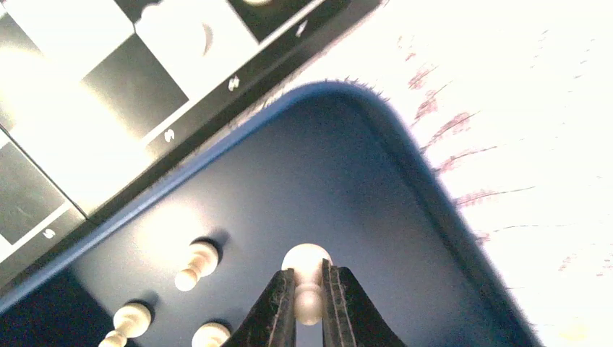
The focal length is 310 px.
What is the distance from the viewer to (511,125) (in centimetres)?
13.4

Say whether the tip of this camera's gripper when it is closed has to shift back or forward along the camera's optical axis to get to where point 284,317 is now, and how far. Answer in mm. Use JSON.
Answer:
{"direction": "back", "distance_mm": 31}

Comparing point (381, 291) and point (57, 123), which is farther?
point (381, 291)

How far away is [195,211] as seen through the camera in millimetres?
138

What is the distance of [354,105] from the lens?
131 millimetres

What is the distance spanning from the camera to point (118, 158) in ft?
0.389

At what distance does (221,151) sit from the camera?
12.8cm

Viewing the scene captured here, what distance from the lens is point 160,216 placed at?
0.456 feet

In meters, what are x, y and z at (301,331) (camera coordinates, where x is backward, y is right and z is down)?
(-0.149, -0.003, 0.075)

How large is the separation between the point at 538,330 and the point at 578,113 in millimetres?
106

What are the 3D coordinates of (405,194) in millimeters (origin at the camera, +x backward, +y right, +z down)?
(-139, 44, 8)

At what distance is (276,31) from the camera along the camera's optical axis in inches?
4.35

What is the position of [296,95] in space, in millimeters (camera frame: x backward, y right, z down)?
(-128, -5, -33)

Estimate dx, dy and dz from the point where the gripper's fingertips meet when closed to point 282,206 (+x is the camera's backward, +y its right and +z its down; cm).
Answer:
(-4.3, -1.3, -2.1)

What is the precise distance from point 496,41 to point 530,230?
86 mm

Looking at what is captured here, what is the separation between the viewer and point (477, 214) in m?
0.142

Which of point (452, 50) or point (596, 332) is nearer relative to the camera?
point (452, 50)

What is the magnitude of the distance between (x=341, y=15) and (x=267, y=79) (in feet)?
0.114

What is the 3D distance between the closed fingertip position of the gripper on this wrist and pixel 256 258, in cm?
5.4

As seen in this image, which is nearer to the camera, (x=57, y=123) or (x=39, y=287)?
(x=57, y=123)

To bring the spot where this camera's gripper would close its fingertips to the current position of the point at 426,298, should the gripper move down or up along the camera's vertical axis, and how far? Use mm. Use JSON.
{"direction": "down", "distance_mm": 25}

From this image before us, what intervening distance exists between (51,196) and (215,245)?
0.067 metres

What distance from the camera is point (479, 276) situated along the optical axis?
0.148 m

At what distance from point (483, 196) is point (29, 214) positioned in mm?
191

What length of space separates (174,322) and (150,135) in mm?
92
